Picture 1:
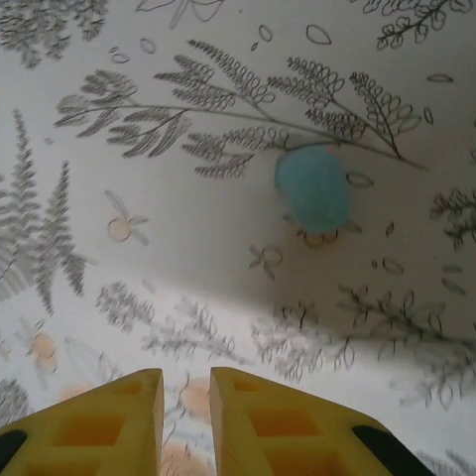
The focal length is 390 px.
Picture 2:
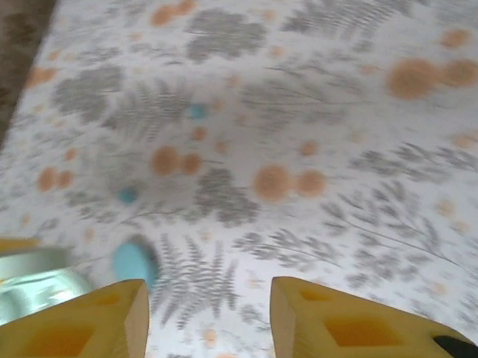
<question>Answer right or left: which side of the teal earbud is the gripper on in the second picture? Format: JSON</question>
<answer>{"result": "right"}</answer>
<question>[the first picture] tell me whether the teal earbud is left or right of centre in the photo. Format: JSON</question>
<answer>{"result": "right"}</answer>
